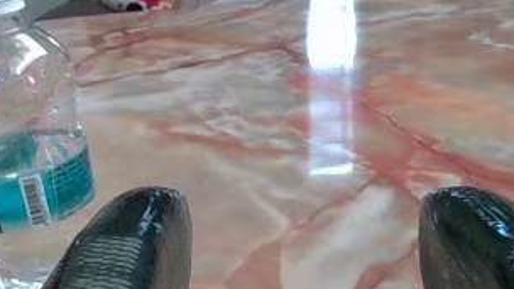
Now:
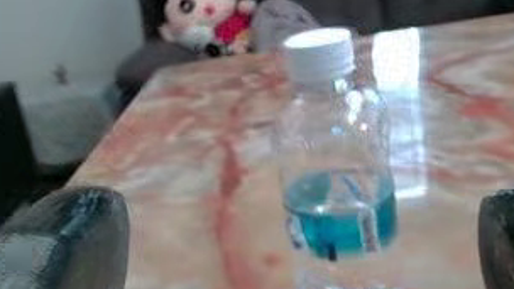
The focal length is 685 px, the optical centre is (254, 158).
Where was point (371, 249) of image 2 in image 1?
[39, 220]
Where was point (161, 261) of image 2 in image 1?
out of view
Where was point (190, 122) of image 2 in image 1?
hidden
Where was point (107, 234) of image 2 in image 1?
on the gripper
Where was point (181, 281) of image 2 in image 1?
out of view
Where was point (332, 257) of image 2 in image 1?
out of view
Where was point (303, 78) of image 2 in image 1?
out of view
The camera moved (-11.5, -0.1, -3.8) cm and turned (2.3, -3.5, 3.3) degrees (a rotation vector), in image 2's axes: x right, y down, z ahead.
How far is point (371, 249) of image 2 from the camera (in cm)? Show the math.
Match in image 1: (39, 220)
Lens distortion: small
Without the rotation = (39, 220) rotated by (-2.3, 3.5, -3.3) degrees = (88, 258)
Disparity in x = 88 − 371 = -283 px
Pixels from centre = 88 − 254 = -166 px
Depth = (focal length × move right − pixels from centre × move ahead) / disparity = (685 × (-11.5) − (-166) × (-3.8)) / (-283) = (-7877.5 − 630.8) / (-283) = -8508.3 / (-283) = 30.1 cm
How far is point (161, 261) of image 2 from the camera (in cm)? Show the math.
Match in image 1: out of view, so can't triangulate
Depth ≈ 42.3 cm
